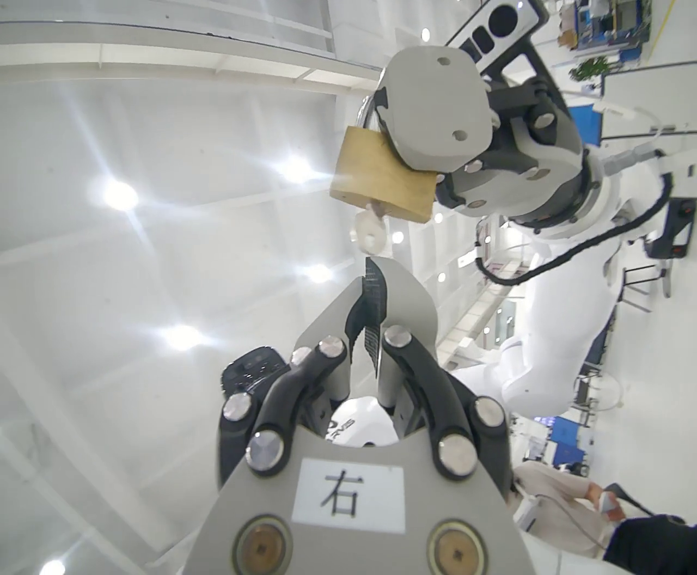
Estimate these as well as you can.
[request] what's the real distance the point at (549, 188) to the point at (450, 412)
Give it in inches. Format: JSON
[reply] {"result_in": 6.3}
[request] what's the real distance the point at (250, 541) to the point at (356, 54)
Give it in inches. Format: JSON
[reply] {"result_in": 156.8}
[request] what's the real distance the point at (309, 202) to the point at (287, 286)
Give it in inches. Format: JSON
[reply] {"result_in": 43.2}
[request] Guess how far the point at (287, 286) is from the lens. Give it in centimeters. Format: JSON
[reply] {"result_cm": 328.3}
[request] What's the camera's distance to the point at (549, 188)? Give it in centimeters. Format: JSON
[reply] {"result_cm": 15.9}
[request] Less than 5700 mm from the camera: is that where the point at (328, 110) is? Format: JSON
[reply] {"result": true}
